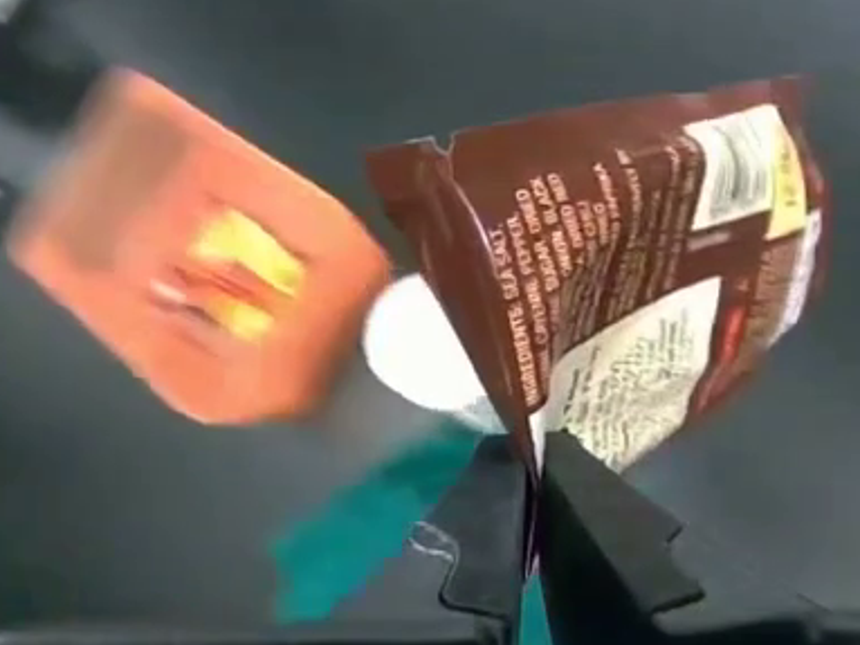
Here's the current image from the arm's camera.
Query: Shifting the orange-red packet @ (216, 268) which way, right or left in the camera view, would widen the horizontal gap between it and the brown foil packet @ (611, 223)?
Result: left
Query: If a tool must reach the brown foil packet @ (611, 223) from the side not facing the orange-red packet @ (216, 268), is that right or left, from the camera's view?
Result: right
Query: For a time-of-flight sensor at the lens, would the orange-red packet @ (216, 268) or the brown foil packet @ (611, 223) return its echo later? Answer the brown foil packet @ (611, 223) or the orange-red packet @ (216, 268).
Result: the orange-red packet
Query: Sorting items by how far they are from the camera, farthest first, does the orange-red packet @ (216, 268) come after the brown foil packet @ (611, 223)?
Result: no
